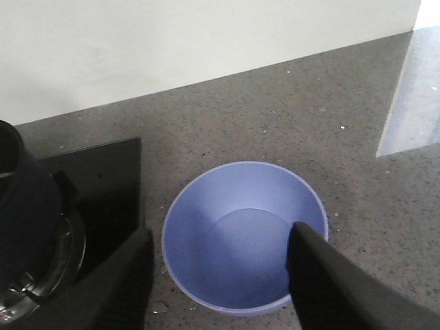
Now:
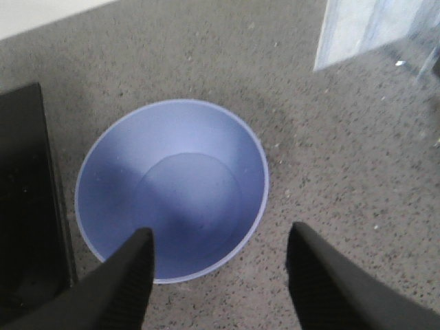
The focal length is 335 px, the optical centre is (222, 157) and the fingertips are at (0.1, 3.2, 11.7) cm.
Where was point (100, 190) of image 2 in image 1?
[179, 230]
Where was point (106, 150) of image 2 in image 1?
[189, 198]
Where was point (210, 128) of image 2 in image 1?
[278, 188]
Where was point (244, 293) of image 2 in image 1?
out of view
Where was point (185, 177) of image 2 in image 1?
[250, 230]
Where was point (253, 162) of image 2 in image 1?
[315, 222]
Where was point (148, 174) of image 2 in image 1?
[218, 223]
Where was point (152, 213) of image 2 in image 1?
[217, 256]
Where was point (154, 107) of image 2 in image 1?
[232, 165]
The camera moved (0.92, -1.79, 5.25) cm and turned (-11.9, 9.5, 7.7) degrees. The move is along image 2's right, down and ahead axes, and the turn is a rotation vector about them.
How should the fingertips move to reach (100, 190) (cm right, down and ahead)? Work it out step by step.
Match in image 1: (179, 230)
Lens distortion: small
With the camera's turn undone = (179, 230) rotated by (11.9, -9.5, -7.7) degrees = (128, 169)
Parallax in x = 128 - 100 = 28 px
Pixels from centre = 128 - 222 = -94 px
Depth = (focal length × move right - pixels from centre × move ahead) / parallax = (335 × 0.92 - (-94) × 5.25) / 28 = (308.2 - (-493.5)) / 28 = 801.7 / 28 = 28.6 cm
Right of the camera = (x - centre x) × depth / focal length = (100 - 222) × 28.6 / 335 = -10.4 cm
Down from the camera = (y - centre y) × depth / focal length = (190 - 157) × 28.6 / 335 = 2.8 cm
Offset = (right, down, depth) - fingertips = (-10.4, 2.8, 28.6) - (0.1, 3.2, 11.7) = (-10.5, -0.4, 16.9) cm
Between the fingers? no
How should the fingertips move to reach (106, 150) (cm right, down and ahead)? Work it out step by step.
Match in image 1: (189, 198)
Lens distortion: small
With the camera's turn undone = (189, 198) rotated by (11.9, -9.5, -7.7) degrees = (133, 136)
Parallax in x = 133 - 106 = 27 px
Pixels from centre = 133 - 222 = -89 px
Depth = (focal length × move right - pixels from centre × move ahead) / parallax = (335 × 0.92 - (-89) × 5.25) / 27 = (308.2 - (-467.25)) / 27 = 775.45 / 27 = 28.7 cm
Right of the camera = (x - centre x) × depth / focal length = (106 - 222) × 28.7 / 335 = -9.9 cm
Down from the camera = (y - centre y) × depth / focal length = (150 - 157) × 28.7 / 335 = -0.6 cm
Offset = (right, down, depth) - fingertips = (-9.9, -0.6, 28.7) - (0.1, 3.2, 11.7) = (-10.0, -3.8, 17.0) cm
Between the fingers? no
